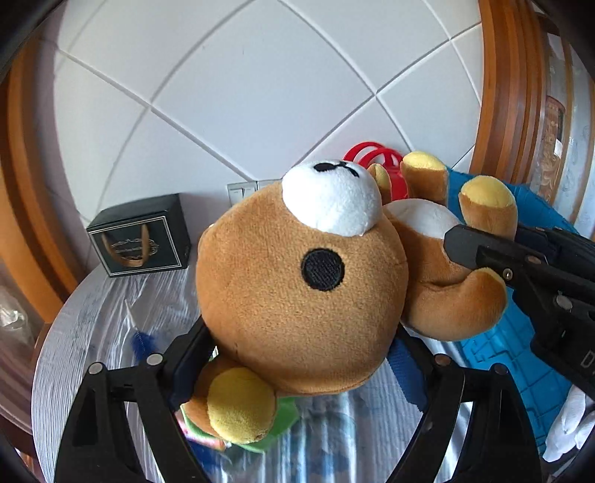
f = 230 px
the depth at point 391,96?
It's 20.0 inches away.
is point 304,287 behind point 441,182 depth-wise
No.
Estimate the camera's range to point 453,94.
Roughly 19.8 inches.
Where along the depth axis is point 151,349, counting from the camera?
Around 14.7 inches.
Q: distance between point 304,287 and point 151,349?
Approximately 18.5 inches.
distance from point 453,94 to point 327,441?
Close to 39.3 inches.
Quick one: depth of point 358,428?
Approximately 10.9 inches.
